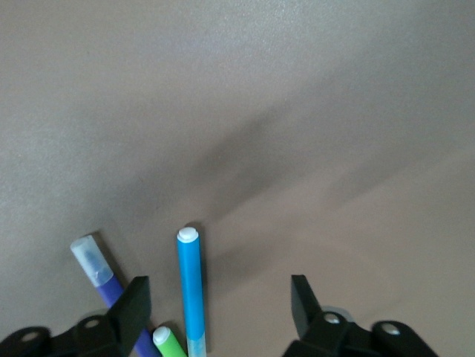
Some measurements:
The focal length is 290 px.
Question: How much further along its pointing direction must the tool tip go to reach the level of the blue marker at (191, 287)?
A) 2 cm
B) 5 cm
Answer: B

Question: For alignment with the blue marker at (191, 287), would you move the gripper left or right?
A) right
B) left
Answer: B

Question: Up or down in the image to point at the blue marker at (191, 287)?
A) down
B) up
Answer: A

